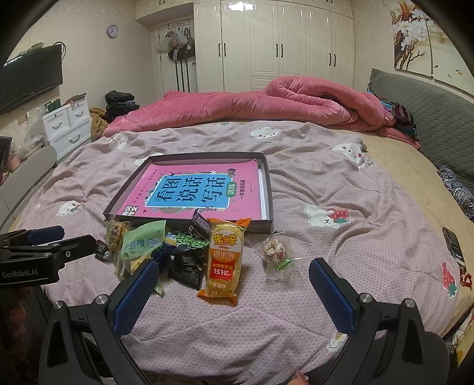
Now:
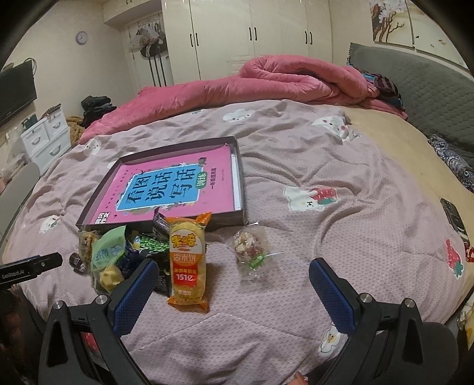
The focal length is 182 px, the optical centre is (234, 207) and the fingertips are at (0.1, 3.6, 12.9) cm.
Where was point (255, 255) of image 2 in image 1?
[282, 258]
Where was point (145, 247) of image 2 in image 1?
[183, 243]
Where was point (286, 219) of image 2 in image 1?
[307, 231]
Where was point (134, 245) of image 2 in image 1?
[167, 240]
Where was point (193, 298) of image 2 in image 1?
[226, 291]
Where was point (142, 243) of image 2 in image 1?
[178, 238]
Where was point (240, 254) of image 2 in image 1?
[269, 256]
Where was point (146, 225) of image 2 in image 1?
[179, 223]
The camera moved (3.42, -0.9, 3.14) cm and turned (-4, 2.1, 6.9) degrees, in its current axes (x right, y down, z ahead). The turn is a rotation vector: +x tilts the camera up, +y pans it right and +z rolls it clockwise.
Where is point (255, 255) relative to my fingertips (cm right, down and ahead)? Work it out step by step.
Same point in image 1: (282, 258)
Lens distortion: too large to triangulate
Depth ~ 18.3 cm
Right of the camera ~ 2.1 cm
Down from the camera ~ 5.0 cm
From the fingertips = (right, down, depth) - fingertips = (2.1, 5.0, 18.3) - (0.1, 3.6, 12.9) = (2.0, 1.4, 5.4) cm
Between the fingers? no
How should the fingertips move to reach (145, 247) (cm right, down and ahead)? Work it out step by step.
Same point in image 1: (183, 243)
Lens distortion: too large to triangulate
Depth ~ 18.8 cm
Right of the camera ~ -10.2 cm
Down from the camera ~ 4.6 cm
From the fingertips = (right, down, depth) - fingertips = (-10.2, 4.6, 18.8) - (0.1, 3.6, 12.9) = (-10.3, 1.0, 5.9) cm
Between the fingers? no
